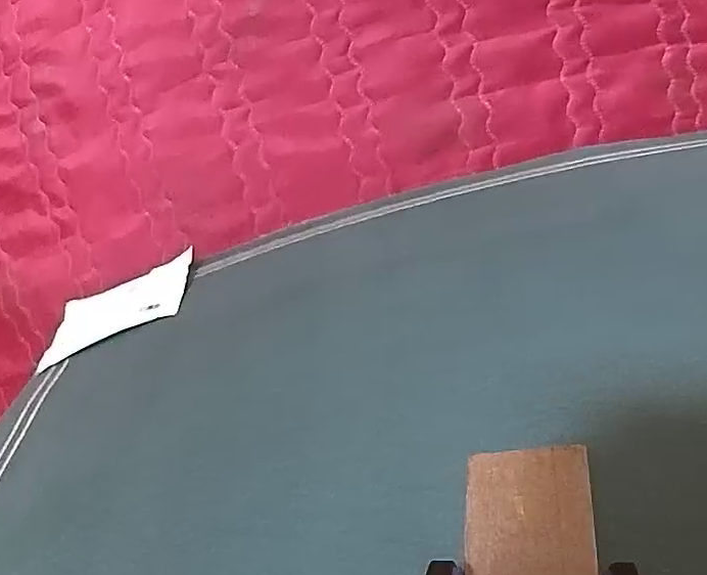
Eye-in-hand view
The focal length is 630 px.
- viewer distance to the long brown wooden block at pixel <530, 566>: 10.9 cm
- real distance the long brown wooden block at pixel <530, 566> to the green mat at pixel <432, 308>: 23.2 cm
- Distance (the white paper slip at pixel <121, 308>, the point at <329, 456>): 32.7 cm
- the green mat at pixel <432, 308> z-depth: 33.7 cm
- camera range to the point at <100, 70>: 53.8 cm
- spatial distance the point at <410, 548> to the point at <100, 70>: 52.1 cm
